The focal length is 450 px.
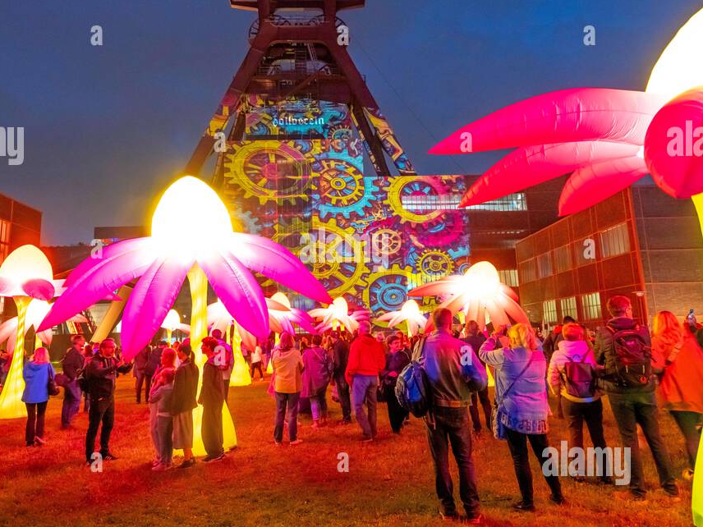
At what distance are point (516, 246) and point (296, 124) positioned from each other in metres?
20.2

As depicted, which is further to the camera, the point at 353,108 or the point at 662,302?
the point at 353,108

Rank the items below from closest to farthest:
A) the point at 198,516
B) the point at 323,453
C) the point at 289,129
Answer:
the point at 198,516
the point at 323,453
the point at 289,129

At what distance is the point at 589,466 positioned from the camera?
488cm

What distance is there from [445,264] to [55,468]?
25226 millimetres

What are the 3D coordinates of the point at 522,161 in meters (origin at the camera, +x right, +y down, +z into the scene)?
(1.34, -0.79, 3.60)

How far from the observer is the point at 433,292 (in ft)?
34.8

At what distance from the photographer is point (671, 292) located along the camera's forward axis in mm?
19809

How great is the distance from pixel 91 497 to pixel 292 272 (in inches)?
124

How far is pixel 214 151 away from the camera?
1423 inches

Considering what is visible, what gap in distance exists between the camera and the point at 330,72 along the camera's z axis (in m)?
37.7

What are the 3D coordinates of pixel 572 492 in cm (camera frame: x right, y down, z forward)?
(216, 224, 430)

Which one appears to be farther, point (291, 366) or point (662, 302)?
point (662, 302)

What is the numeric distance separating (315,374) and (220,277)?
3.74 meters

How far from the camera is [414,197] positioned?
3020 cm

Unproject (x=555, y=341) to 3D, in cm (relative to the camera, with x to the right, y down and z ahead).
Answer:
(529, 206, 1167)

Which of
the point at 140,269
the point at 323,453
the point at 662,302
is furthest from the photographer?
the point at 662,302

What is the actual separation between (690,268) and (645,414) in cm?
1988

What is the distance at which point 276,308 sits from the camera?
10451mm

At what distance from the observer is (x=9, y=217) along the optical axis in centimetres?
2827

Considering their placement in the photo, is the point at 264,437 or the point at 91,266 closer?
the point at 91,266

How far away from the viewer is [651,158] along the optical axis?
8.50 ft

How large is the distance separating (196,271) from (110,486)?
303 cm
